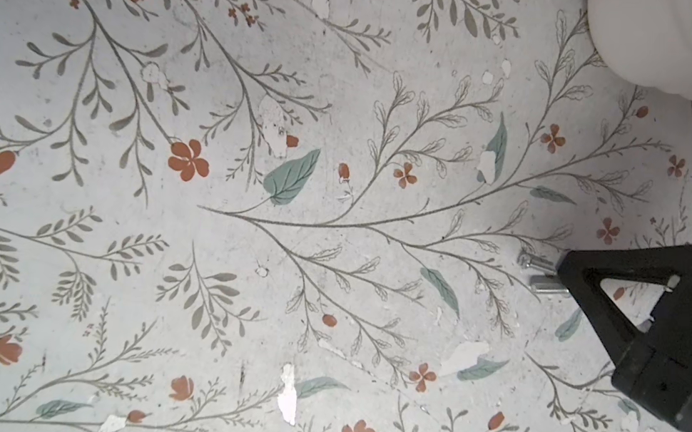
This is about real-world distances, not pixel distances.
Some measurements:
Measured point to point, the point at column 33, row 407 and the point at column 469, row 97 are 0.252 meters apart.
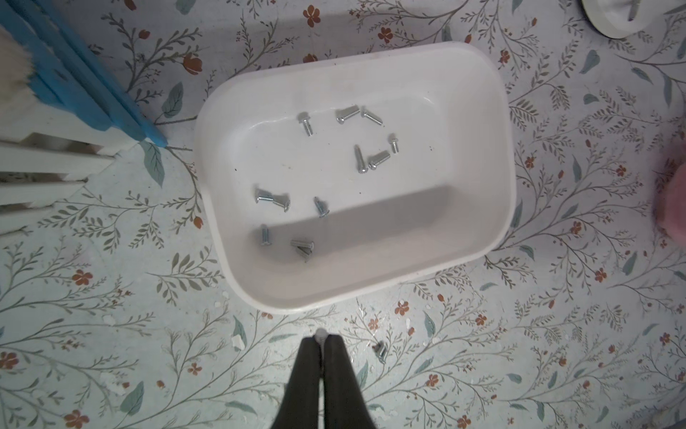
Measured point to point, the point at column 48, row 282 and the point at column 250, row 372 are 0.191 meters apart.
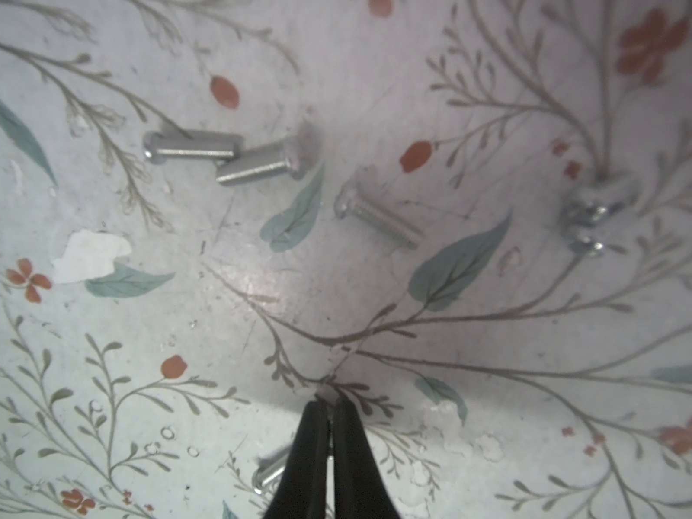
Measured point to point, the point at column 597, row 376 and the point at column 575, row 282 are 0.031 meters apart.
